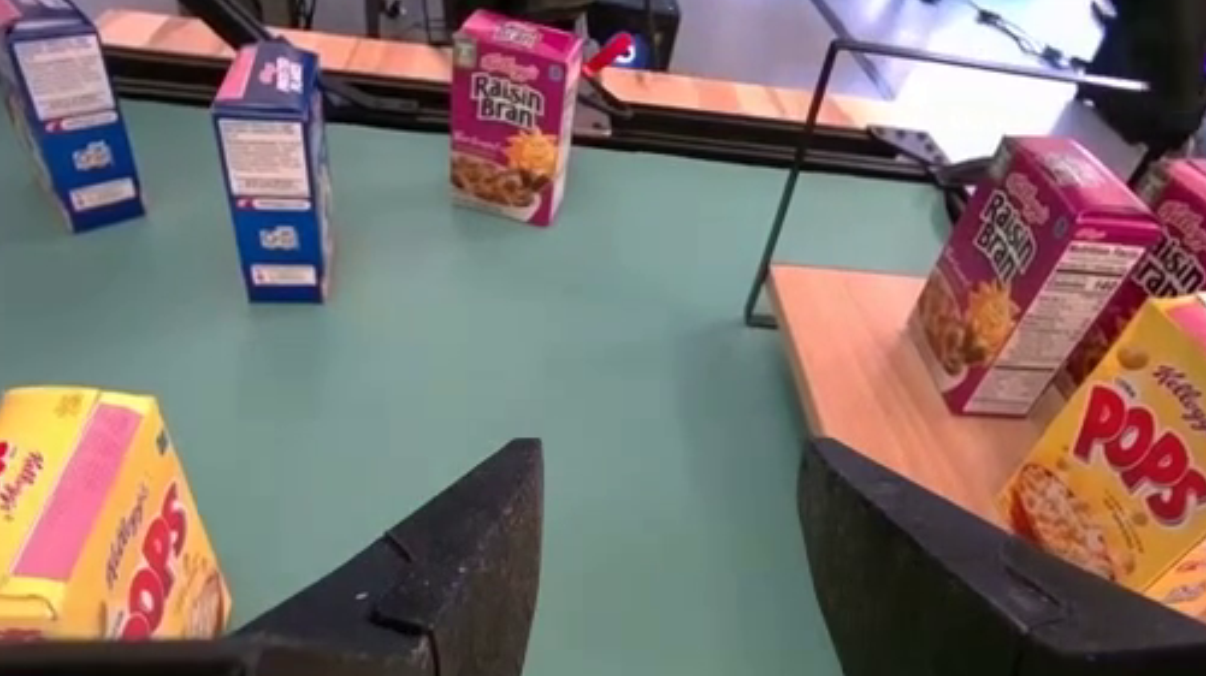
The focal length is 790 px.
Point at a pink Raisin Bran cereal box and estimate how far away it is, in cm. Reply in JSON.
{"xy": [1057, 229], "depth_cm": 33.0}
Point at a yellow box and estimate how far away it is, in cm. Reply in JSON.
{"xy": [56, 547], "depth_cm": 19.0}
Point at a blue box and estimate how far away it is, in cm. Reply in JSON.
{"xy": [34, 27], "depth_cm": 40.0}
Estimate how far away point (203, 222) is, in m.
0.49
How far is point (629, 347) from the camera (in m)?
0.47
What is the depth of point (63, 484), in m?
0.20
